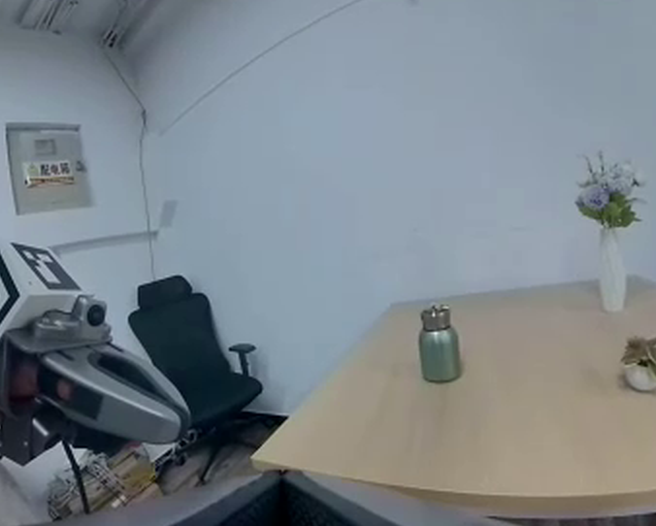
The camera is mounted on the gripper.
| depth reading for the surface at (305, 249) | 1.54 m |
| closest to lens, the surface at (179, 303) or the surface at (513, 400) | the surface at (513, 400) |
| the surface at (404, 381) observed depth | 0.58 m |
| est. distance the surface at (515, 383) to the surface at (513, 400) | 0.06 m |
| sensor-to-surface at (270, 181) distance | 1.59 m |
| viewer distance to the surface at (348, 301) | 1.47 m |
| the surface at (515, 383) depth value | 0.47 m |
